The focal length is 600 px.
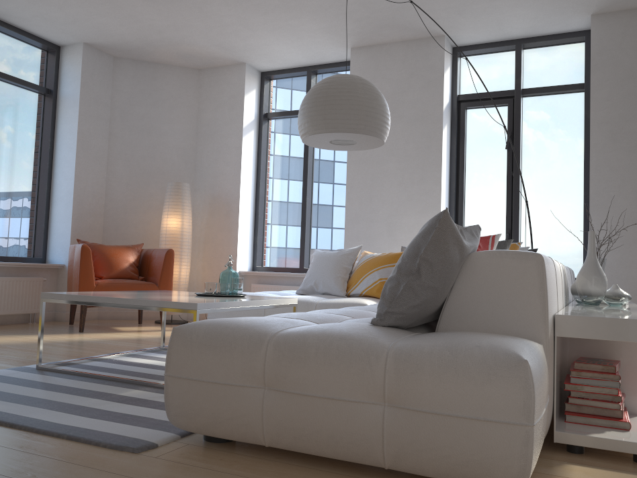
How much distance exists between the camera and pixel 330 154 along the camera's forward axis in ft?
22.4

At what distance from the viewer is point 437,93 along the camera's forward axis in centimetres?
587

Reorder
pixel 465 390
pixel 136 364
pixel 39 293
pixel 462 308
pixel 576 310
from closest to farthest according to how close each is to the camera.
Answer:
pixel 465 390
pixel 462 308
pixel 576 310
pixel 136 364
pixel 39 293

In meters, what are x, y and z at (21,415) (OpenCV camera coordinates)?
(-1.17, 0.69, 2.34)

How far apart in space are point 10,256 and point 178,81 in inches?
107

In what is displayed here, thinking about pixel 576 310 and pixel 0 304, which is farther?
pixel 0 304

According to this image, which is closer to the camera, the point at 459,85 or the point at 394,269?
the point at 394,269

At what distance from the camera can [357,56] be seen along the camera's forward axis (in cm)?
626

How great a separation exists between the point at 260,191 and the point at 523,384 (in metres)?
5.67

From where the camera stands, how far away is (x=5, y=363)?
11.7ft

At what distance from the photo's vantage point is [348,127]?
3576 millimetres

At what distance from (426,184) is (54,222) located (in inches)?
156

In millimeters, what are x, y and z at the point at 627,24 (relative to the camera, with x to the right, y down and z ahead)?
(2687, -1862, 5203)

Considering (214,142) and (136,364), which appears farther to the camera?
(214,142)

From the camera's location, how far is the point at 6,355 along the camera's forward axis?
3874mm

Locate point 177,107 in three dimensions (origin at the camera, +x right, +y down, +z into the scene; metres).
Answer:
(-1.67, -1.56, 7.01)

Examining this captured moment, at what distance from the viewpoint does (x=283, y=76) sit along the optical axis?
713 cm

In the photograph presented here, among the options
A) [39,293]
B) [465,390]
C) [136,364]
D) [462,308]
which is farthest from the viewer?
[39,293]

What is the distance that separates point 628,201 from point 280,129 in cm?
383

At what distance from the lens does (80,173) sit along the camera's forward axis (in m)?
6.37

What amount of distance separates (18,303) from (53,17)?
9.21ft

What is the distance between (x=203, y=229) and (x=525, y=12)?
405 centimetres

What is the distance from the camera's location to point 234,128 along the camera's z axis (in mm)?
6858
